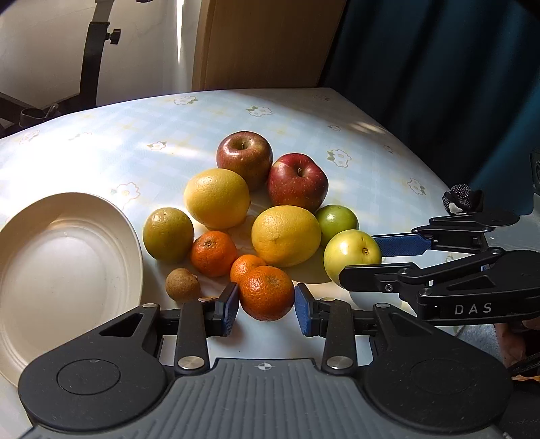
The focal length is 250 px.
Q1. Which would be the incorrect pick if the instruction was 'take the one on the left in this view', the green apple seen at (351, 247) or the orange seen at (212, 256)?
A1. The green apple

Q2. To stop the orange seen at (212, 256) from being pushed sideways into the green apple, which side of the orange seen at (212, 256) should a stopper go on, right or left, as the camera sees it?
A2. Right

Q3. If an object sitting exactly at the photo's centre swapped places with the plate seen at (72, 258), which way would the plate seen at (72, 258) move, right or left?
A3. Right

